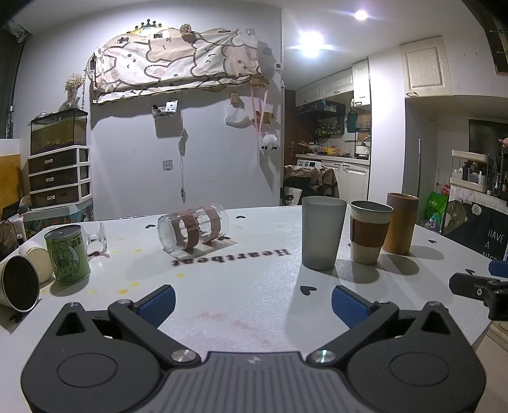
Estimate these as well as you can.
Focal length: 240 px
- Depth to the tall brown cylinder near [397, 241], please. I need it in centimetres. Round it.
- 43 centimetres, roughly.
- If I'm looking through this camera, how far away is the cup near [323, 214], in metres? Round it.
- Around 0.36 metres.
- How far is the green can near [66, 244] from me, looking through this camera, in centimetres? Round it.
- It's about 29 centimetres away.
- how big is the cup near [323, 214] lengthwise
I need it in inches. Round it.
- I'd say 5 inches.
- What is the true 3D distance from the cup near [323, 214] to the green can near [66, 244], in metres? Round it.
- Around 0.42 metres, point to point.
